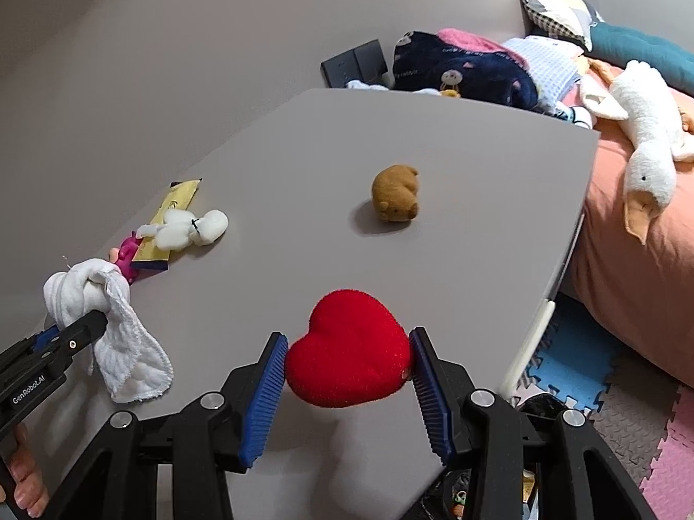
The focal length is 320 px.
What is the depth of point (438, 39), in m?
0.530
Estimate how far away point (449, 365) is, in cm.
9.1
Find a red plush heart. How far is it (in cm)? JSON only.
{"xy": [348, 355], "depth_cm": 10.6}
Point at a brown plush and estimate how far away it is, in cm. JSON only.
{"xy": [396, 194], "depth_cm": 22.6}
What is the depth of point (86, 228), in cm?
36.1
